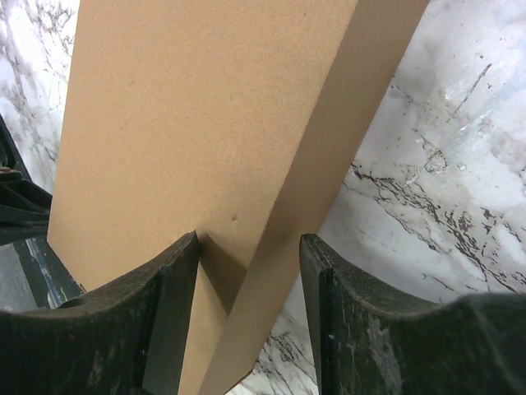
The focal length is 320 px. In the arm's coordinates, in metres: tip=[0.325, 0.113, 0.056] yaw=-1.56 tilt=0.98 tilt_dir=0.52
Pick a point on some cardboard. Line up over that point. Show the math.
Cardboard: at (218, 118)
Going straight down, the gripper lands at: (249, 238)
Offset right in the picture ≈ -0.004 m
Offset up in the picture ≈ 0.052 m
Picture right, in the arm's axes = (cos(yaw), sin(yaw)) = (cos(-1.56), sin(-1.56)) = (0.011, -1.000)
Picture up, in the arm's axes = (-sin(yaw), cos(yaw)) = (1.000, 0.011)
Move = offset right * picture right + offset up * picture up = -0.004 * (0.011, -1.000) + 0.052 * (1.000, 0.011) = (0.052, 0.005) m
Goal = tip + move = (0.325, 0.113) + (0.052, 0.005) = (0.377, 0.118) m
Length of the move = sqrt(0.052^2 + 0.005^2) = 0.052 m
Lined up to begin with (within 0.02 m)? 0.052 >= 0.02, so no
